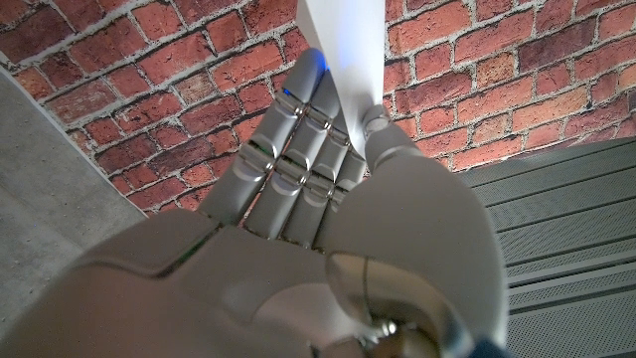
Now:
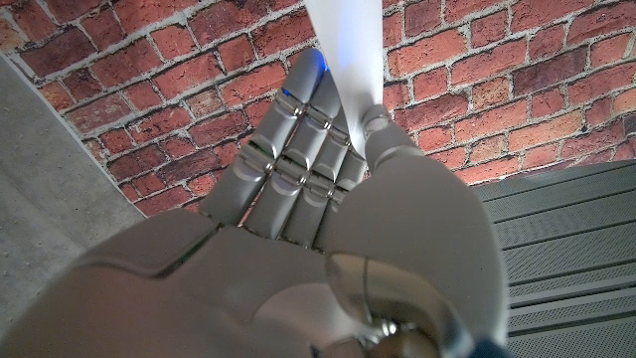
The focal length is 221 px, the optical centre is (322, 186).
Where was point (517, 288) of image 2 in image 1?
[514, 269]
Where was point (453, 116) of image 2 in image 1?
[456, 96]
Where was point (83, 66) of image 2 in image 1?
[61, 49]
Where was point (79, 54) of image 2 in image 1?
[54, 36]
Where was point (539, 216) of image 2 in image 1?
[535, 197]
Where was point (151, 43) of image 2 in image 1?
[133, 22]
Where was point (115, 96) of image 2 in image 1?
[98, 83]
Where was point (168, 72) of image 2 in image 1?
[154, 54]
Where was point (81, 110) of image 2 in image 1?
[63, 99]
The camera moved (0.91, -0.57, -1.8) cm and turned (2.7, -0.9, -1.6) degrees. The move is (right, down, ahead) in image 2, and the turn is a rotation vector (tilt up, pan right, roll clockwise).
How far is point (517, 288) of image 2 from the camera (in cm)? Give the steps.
Match in image 1: (514, 269)
Lens distortion: small, but non-square pixels can throw off triangulation
Depth by eye ≈ 112.7 cm
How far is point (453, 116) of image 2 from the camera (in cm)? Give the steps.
Match in image 1: (456, 96)
Lens distortion: small
Corrected for the turn = (456, 96) rotated by (-2.7, 0.9, 1.6) degrees = (461, 111)
Parallax in x = 461 − 453 = 8 px, too small to triangulate
Depth by eye ≈ 58.2 cm
